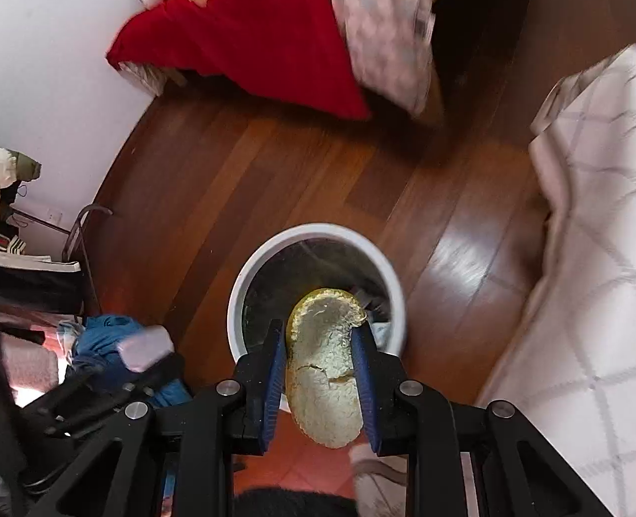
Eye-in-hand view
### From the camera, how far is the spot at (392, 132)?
70.6 cm

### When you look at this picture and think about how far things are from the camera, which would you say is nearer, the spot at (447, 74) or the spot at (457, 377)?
the spot at (457, 377)

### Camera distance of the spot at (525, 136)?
54.9 cm

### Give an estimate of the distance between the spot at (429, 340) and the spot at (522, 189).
37.1 cm

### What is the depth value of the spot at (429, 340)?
55.0 cm

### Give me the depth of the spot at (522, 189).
53.2 cm

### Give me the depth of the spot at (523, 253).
50.5 cm

